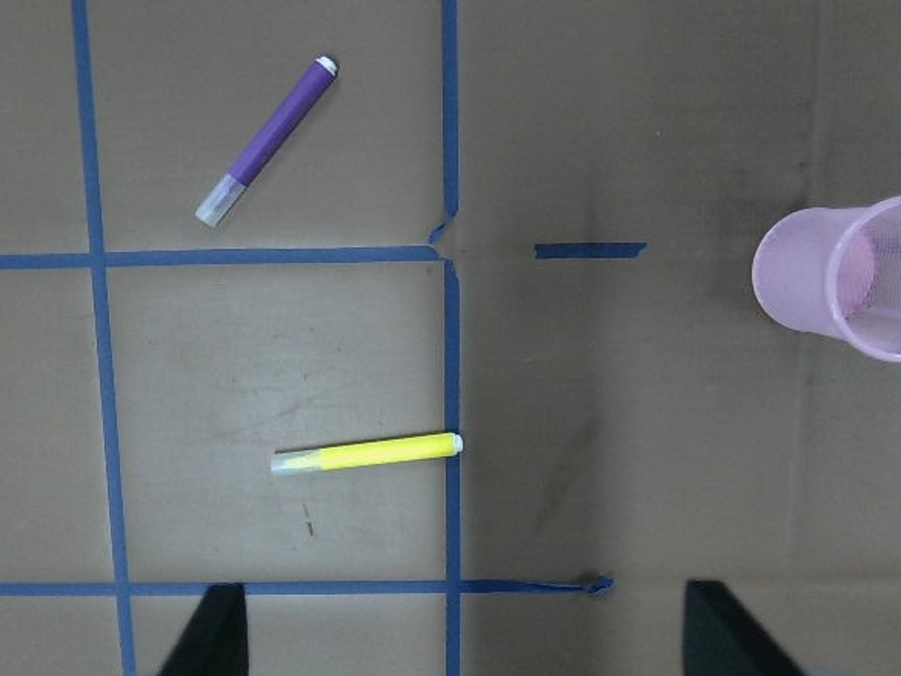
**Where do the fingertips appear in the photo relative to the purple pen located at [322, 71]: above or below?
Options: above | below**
below

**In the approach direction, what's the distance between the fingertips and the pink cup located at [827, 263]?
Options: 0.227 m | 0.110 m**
0.227 m

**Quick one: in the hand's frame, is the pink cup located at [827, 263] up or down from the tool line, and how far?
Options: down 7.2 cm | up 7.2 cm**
up 7.2 cm

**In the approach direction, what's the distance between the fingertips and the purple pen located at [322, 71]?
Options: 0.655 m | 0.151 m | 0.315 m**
0.315 m

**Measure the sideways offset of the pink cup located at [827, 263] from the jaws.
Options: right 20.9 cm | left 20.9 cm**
right 20.9 cm

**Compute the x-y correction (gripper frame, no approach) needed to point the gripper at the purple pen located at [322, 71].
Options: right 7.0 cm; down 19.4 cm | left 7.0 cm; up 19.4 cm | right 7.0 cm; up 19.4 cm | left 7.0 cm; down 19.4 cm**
left 7.0 cm; up 19.4 cm

